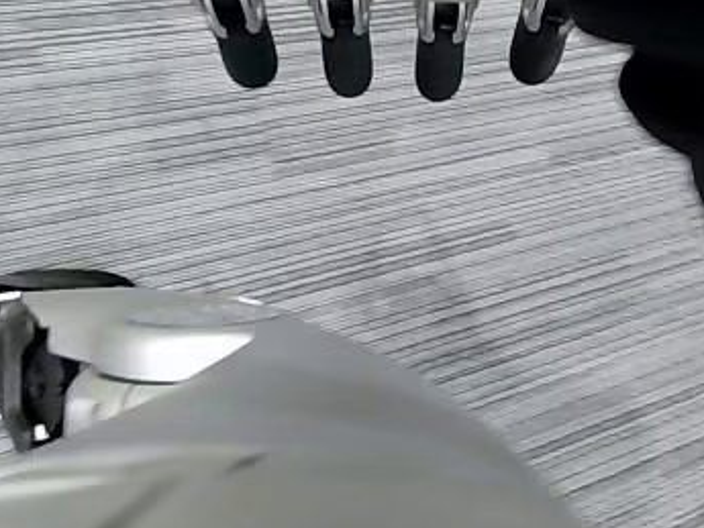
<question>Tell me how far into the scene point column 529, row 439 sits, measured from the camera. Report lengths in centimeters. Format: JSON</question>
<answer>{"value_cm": 64.9}</answer>
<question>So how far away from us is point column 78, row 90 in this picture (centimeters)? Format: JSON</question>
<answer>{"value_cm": 60.7}</answer>
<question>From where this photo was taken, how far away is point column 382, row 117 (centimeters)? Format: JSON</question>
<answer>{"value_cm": 65.9}</answer>
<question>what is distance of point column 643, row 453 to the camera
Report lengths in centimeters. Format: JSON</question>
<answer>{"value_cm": 67.1}</answer>
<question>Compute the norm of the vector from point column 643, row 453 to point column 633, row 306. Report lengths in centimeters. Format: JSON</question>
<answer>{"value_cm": 15.8}</answer>
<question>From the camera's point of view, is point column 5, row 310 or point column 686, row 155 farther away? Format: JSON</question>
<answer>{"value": "point column 5, row 310"}</answer>
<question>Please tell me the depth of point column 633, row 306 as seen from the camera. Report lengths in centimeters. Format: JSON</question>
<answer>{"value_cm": 69.1}</answer>
